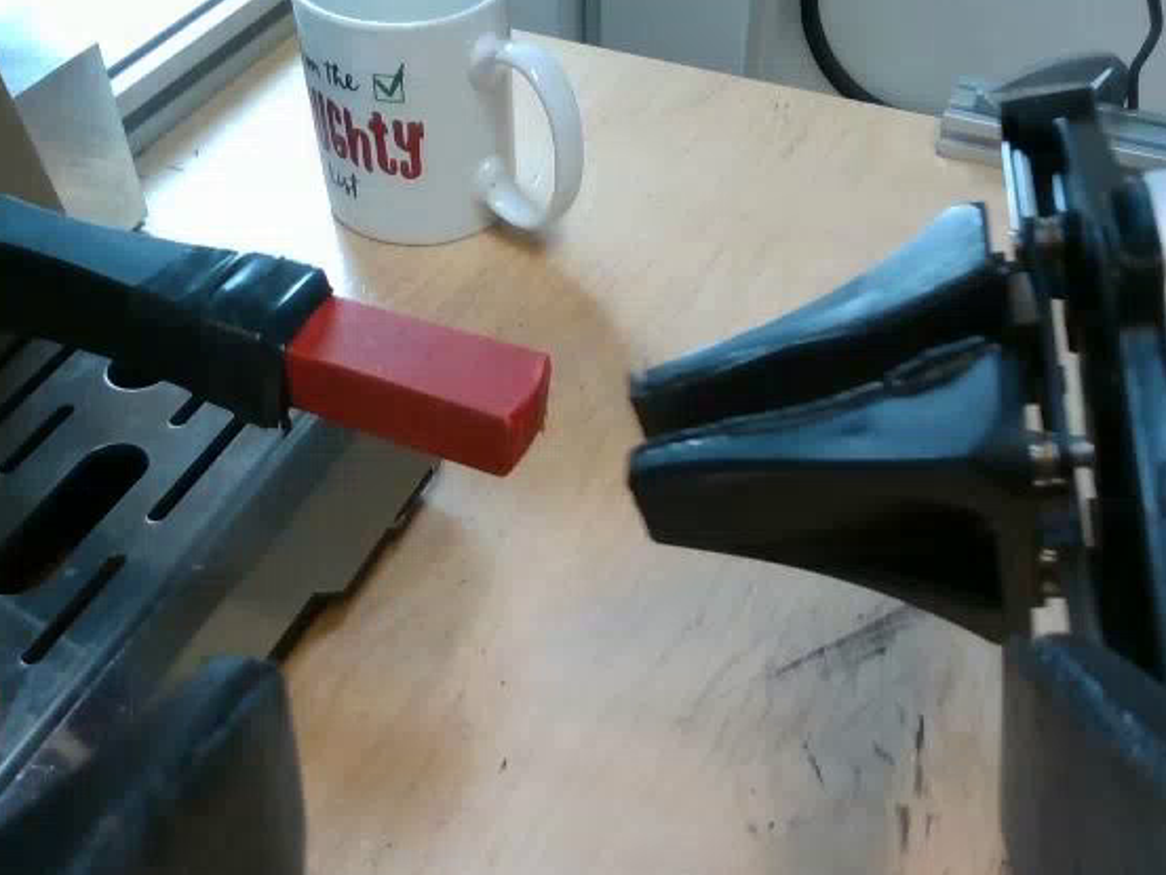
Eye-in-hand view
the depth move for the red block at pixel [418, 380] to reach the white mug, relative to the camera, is farther
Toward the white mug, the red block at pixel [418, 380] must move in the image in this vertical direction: up.
